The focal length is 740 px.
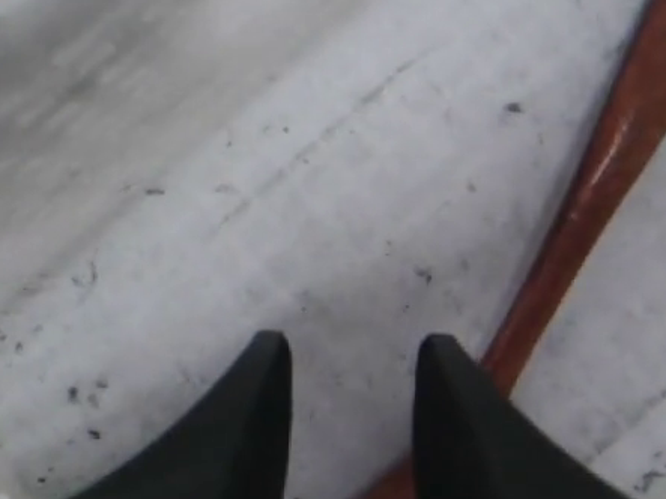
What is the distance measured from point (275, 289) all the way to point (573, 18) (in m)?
0.086

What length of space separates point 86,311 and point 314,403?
0.053m

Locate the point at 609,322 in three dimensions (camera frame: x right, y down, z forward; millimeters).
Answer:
(59, 15, 160)

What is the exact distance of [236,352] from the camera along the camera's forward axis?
16.2 cm

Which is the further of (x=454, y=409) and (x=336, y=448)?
(x=336, y=448)

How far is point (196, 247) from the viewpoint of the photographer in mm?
160

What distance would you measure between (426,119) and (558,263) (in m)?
0.040

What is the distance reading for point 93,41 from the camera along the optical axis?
0.157m

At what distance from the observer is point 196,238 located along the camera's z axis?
0.160 metres

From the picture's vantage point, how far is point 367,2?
15.5cm

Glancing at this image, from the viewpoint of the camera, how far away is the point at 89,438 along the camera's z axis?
0.536 ft

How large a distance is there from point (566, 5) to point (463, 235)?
5.3 centimetres

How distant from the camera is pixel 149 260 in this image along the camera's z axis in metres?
0.160

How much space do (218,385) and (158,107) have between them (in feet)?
0.264

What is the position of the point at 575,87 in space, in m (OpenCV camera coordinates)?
(0.051, -0.034, 0.156)

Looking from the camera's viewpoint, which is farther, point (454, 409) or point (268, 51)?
point (268, 51)

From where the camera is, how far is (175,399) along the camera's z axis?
0.533 ft

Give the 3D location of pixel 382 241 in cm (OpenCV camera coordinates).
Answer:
(1.1, -0.2, 15.9)

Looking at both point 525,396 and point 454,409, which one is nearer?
point 454,409

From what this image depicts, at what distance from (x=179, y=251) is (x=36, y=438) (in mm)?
50

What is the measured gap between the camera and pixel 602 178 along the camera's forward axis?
0.146 m
